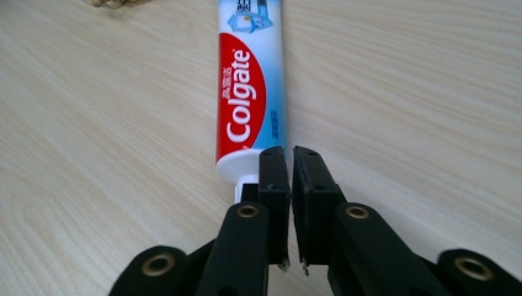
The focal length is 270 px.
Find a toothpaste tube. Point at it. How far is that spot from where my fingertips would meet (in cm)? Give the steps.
Where the fingertips would meet: at (281, 163), depth ≈ 11.2 cm
Toothpaste tube: at (250, 106), depth ≈ 14.2 cm
Ahead = object depth - fingertip depth = 14.2 - 11.2 = 3.0 cm
Right of the fingertips ≈ -1.4 cm
Down from the fingertips ≈ -2.8 cm
Straight-line distance = √(ahead² + right² + down²) = √(3.0² + (-1.4)² + (-2.8)²) = 4.3 cm
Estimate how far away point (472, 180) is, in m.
0.14
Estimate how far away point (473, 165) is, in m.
0.15
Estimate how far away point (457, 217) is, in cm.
13.6
